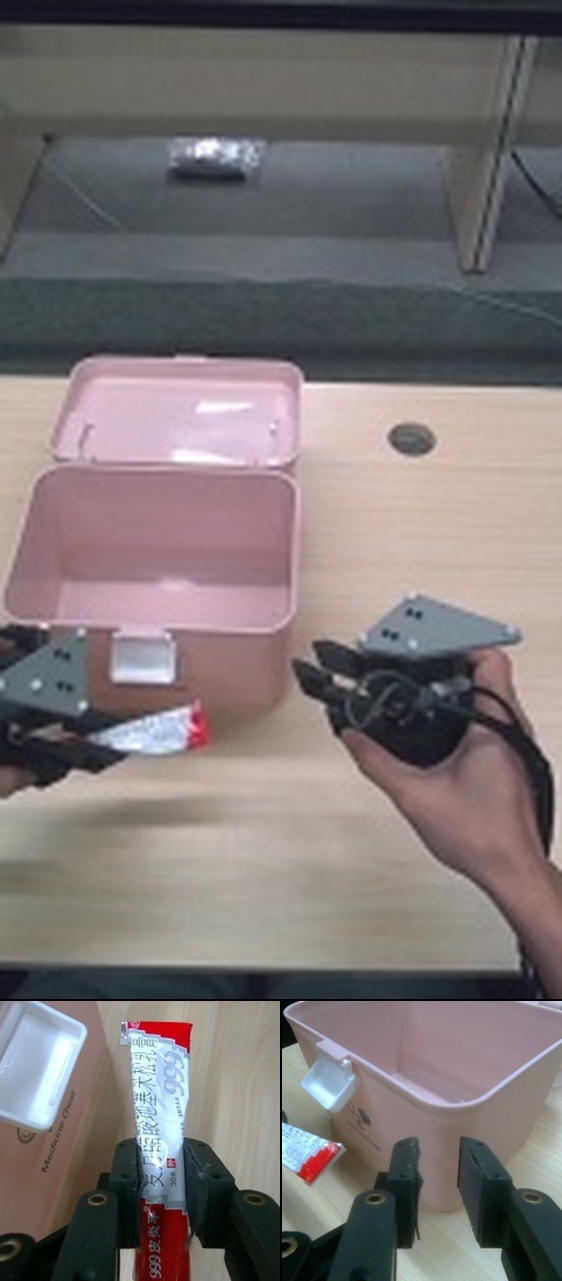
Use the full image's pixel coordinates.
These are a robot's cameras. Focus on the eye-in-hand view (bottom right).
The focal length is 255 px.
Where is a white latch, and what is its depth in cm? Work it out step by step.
Position in the image: (330, 1083)
Edge pixels: (319, 1101), (344, 1050)
Size in the image = sqrt((344 - 319)^2 + (1101 - 1050)^2) = 57 px
Real size ≈ 4.1 cm
Distance from the camera = focal length * real size / size in the image = 255 * 4.1 / 57 = 18.3 cm
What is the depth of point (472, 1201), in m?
0.08
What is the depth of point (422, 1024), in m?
0.32
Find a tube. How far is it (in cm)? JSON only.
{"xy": [293, 1146], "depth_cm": 17.8}
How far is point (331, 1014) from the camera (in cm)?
26.6
